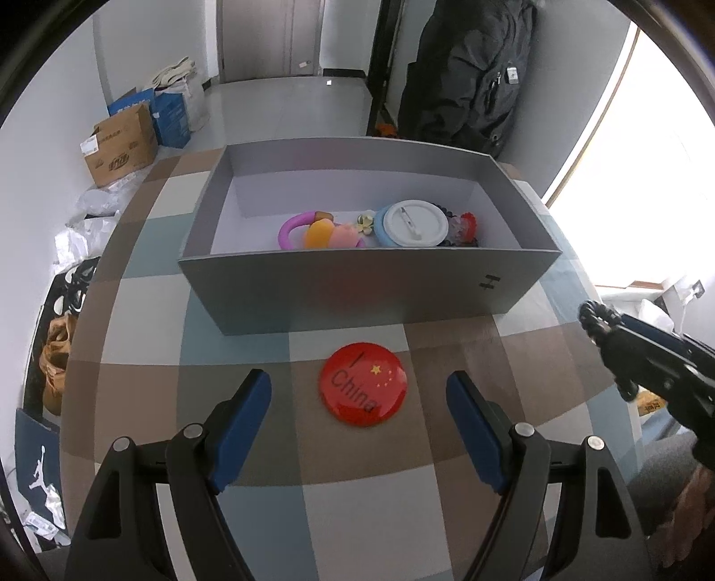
Checking: how far is pixel (292, 112) from my camera right now? [millimeters]
around 1208 mm
Checking: how far is the red round badge near (362, 390) from my camera right now? [millimeters]
around 125 mm
Checking: how far is pixel (354, 305) from my camera right now? [millimeters]
around 129 mm
Checking: how far is the grey box near (366, 290) from my camera right now? [millimeters]
around 120 mm
Checking: how far is the white round lid near (416, 221) from my camera right now? [millimeters]
around 169 mm
Checking: how far is pixel (414, 301) from my camera right now? [millimeters]
around 134 mm
